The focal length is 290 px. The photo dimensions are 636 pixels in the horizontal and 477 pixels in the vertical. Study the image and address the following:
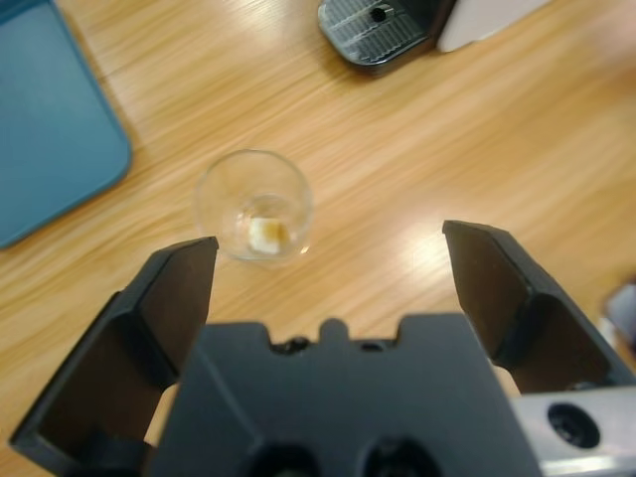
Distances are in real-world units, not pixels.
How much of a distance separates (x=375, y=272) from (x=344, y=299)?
3.6 centimetres

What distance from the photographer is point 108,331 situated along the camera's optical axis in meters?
0.069

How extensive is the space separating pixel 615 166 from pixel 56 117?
21.04 inches

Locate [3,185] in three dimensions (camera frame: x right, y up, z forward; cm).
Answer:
(-29.2, 6.6, 25.7)

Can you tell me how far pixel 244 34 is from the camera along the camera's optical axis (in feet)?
0.929

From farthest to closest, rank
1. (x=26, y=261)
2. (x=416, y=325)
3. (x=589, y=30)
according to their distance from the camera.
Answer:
(x=589, y=30) → (x=26, y=261) → (x=416, y=325)

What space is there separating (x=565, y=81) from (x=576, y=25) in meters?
0.076

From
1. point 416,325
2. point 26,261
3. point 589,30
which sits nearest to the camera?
point 416,325

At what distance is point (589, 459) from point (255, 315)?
236mm

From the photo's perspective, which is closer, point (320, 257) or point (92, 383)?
point (92, 383)

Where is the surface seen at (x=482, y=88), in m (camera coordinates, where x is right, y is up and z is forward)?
(0.154, 0.164, 0.286)

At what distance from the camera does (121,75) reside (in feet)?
0.899

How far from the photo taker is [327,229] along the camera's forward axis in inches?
10.42

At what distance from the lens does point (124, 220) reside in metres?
0.259

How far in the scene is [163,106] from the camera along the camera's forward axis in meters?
0.272

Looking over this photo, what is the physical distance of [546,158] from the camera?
0.279 m

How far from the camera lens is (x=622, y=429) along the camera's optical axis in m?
0.043

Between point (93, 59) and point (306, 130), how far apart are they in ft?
0.709

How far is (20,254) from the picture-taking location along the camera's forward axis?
0.828 feet

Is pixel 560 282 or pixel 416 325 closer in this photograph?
pixel 416 325

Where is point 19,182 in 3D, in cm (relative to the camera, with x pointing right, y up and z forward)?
(-27.5, 6.8, 25.8)

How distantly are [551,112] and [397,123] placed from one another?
0.507ft
